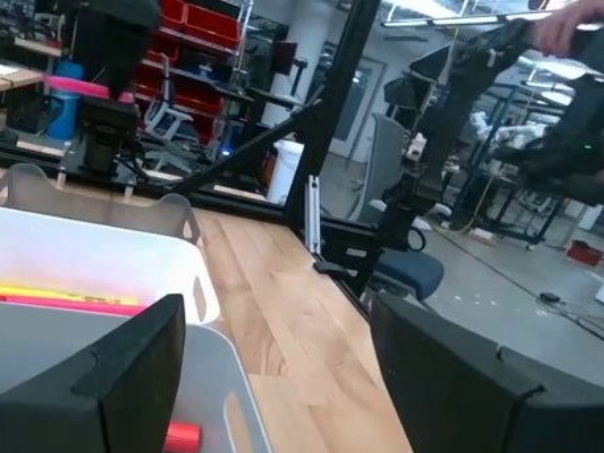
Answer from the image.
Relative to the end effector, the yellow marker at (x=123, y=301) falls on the left.
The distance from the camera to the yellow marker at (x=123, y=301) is 410 mm.
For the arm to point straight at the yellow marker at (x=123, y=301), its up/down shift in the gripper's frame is 139 mm down.
